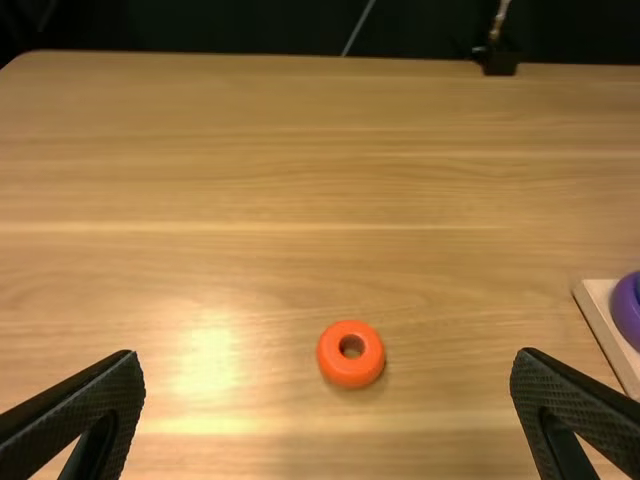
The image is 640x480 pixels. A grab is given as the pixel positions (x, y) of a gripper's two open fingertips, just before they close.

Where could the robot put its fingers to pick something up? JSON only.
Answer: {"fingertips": [[300, 348], [399, 370]]}

